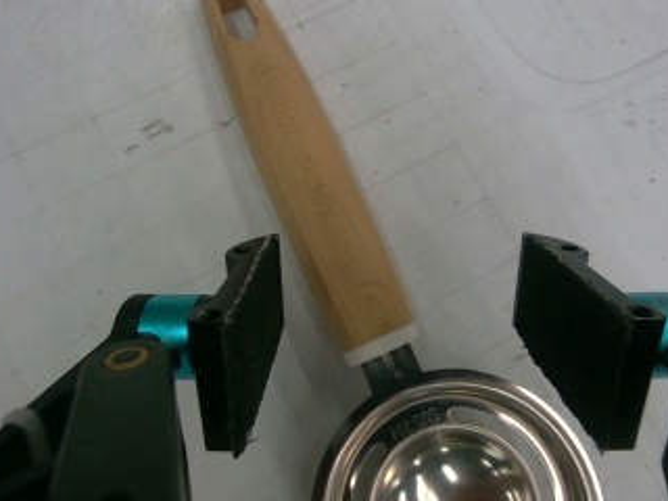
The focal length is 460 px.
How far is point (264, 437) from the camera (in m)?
0.12
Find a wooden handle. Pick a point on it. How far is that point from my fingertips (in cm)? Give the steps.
Where the fingertips would meet: pixel (388, 276), depth ≈ 11.2 cm
Wooden handle: pixel (287, 126), depth ≈ 12.0 cm
Forward = object depth - fingertip depth = 12.0 - 11.2 = 0.8 cm
Right of the fingertips ≈ -2.6 cm
Down from the fingertips ≈ -3.9 cm
Distance = √(forward² + right² + down²) = √(0.8² + (-2.6)² + (-3.9)²) = 4.8 cm
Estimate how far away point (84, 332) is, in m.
0.12
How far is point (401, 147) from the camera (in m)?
0.14
